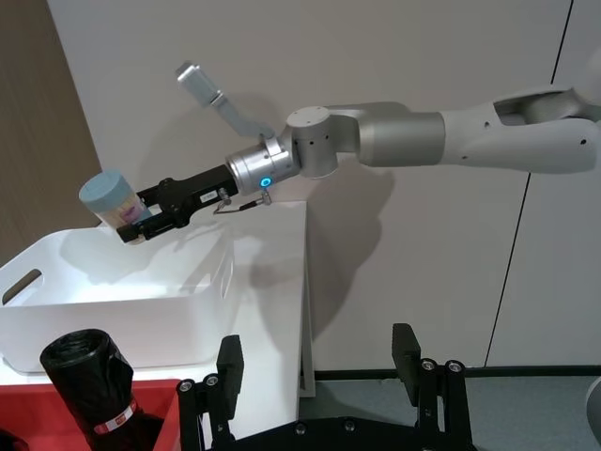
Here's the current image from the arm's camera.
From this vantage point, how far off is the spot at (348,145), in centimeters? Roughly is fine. Roughly 48 centimeters
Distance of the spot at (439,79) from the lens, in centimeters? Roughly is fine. Roughly 78 centimeters
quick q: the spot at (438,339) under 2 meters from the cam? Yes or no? Yes
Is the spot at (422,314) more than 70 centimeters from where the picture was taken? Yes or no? Yes
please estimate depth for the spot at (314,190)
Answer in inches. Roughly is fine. Roughly 35 inches
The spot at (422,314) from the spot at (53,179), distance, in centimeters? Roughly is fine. Roughly 98 centimeters
